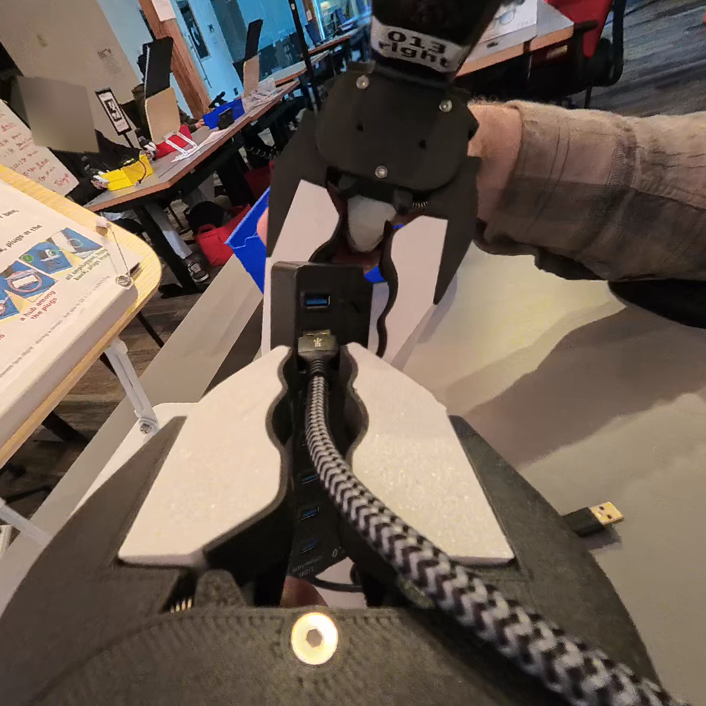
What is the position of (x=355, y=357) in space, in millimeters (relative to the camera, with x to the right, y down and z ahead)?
(0, 2, 118)

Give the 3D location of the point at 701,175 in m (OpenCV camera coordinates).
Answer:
(0.228, -0.116, 0.284)

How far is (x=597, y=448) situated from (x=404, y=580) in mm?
277

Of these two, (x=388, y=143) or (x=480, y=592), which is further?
(x=388, y=143)

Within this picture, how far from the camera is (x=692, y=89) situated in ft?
8.768

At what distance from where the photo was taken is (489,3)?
0.126 metres

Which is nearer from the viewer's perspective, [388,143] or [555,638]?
[555,638]

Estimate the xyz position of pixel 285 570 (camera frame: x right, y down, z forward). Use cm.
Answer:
(-3.3, 10.4, 16.7)

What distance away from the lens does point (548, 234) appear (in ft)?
0.981

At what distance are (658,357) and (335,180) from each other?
0.976 feet

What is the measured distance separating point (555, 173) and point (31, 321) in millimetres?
373

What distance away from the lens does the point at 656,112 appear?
2.589m

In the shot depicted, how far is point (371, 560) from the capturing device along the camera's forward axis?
2.68 inches

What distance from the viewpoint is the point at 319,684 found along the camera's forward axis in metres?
0.042

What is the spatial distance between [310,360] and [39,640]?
9.9 cm

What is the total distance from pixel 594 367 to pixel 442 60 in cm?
26.7

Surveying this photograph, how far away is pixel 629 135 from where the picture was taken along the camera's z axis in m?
0.277

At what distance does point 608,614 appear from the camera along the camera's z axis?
2.22 inches

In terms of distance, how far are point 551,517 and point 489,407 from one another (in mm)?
269

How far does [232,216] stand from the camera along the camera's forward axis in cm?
285.8
